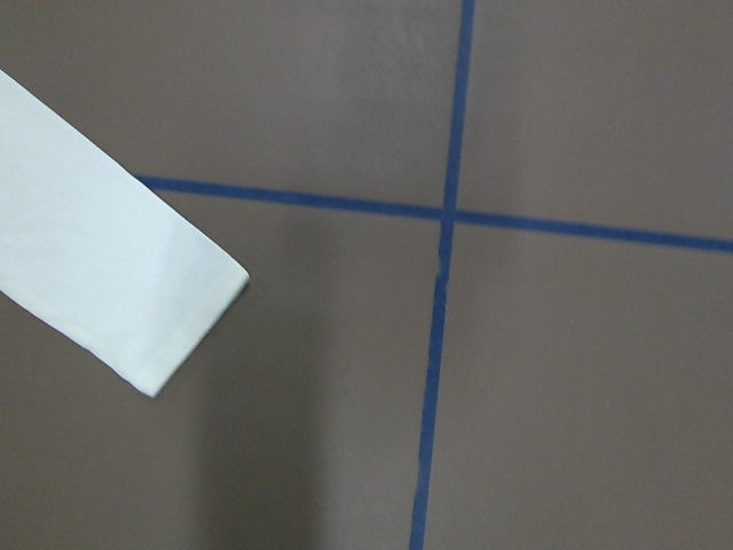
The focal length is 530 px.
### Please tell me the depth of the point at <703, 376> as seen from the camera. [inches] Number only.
15.4

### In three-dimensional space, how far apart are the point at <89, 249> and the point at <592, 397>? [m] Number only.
0.393

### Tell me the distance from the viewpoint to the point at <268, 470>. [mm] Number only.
387

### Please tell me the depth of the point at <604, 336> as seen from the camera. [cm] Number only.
39.5

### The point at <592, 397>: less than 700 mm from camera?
Yes.

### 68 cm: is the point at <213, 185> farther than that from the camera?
No.

